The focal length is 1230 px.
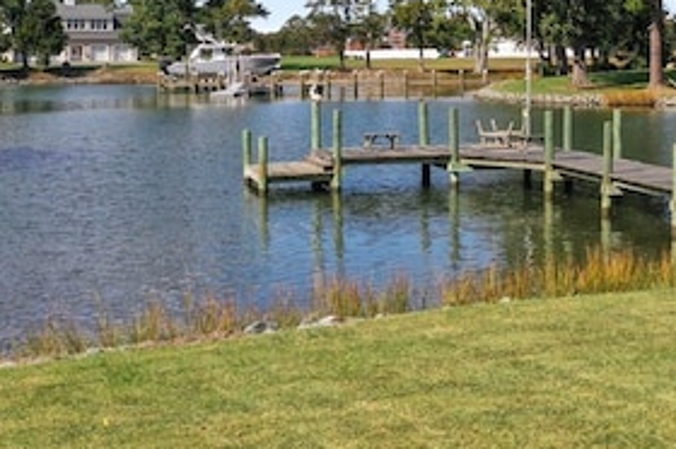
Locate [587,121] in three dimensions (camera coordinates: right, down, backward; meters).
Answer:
(13.52, -5.56, -65.63)

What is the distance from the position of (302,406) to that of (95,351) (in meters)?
5.10

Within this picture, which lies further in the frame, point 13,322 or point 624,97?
point 624,97

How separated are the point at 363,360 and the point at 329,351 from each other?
2.26 ft

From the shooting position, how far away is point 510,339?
12069 millimetres

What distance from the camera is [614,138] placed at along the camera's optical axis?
1276 inches

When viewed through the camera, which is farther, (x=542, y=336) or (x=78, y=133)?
(x=78, y=133)

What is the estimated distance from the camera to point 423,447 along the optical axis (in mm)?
8471

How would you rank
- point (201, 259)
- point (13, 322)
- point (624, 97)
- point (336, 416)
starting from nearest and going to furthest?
point (336, 416) < point (13, 322) < point (201, 259) < point (624, 97)

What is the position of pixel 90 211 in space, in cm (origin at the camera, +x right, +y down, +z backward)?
(-641, -36, -3332)

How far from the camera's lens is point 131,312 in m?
20.5

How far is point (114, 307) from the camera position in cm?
2098

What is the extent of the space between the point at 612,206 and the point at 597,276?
14.1 metres

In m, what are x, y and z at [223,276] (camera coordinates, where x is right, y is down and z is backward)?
(-2.14, 0.98, -23.85)

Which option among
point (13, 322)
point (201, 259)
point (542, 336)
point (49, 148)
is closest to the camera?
point (542, 336)

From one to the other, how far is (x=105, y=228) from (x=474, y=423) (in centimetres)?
2222

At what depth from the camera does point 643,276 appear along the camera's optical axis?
62.7 feet

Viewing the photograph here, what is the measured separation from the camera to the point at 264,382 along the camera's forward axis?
427 inches

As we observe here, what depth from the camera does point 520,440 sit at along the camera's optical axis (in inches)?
333

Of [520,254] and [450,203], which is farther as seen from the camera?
[450,203]

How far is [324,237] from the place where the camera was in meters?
29.0

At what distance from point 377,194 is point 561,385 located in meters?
26.7

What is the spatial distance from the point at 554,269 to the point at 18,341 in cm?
876
